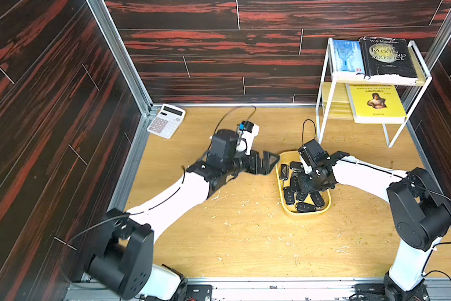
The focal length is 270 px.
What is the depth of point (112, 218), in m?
0.447
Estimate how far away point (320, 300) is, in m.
0.768
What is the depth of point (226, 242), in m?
0.860
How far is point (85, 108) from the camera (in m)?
0.848
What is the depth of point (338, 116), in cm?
98.2
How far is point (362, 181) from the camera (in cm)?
59.9
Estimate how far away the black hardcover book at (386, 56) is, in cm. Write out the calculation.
Edges: (361, 57), (411, 56)
True size ≈ 16.0 cm
Size in the image = √((411 - 361)² + (57 - 56)²) = 50 px
Distance = focal length × true size / size in the image = 270 × 16.0 / 50 = 86.4 cm
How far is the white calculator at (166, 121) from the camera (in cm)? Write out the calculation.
Edges: (157, 136), (175, 106)
True size ≈ 15.0 cm
Size in the image = √((175 - 157)² + (136 - 106)²) = 35 px
Distance = focal length × true size / size in the image = 270 × 15.0 / 35 = 115.7 cm
